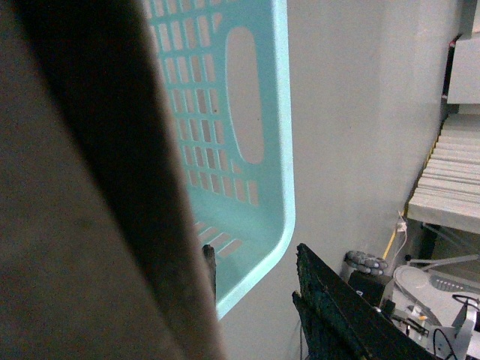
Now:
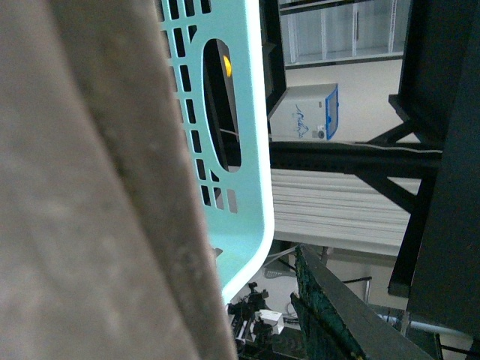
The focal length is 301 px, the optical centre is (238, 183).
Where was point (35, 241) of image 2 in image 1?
out of view
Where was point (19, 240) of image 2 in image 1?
out of view
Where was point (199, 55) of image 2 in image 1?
moved
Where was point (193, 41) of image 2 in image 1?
moved
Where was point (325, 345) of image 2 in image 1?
on the gripper
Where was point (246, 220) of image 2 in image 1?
moved
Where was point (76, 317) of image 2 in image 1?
out of view
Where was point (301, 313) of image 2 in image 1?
on the gripper
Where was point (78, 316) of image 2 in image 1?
out of view
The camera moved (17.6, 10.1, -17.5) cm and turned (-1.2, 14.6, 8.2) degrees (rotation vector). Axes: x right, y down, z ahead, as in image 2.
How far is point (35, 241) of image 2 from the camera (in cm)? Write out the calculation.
Same point in image 1: out of view, so can't triangulate
Depth by eye ≈ 7.4 cm
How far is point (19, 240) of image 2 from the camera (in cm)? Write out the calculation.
Same point in image 1: out of view, so can't triangulate
Depth by eye ≈ 7.1 cm
